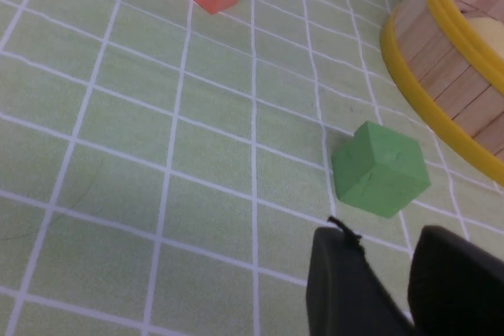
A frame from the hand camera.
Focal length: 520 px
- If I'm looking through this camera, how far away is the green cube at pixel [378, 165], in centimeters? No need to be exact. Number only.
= 27
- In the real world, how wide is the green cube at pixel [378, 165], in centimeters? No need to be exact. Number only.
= 5
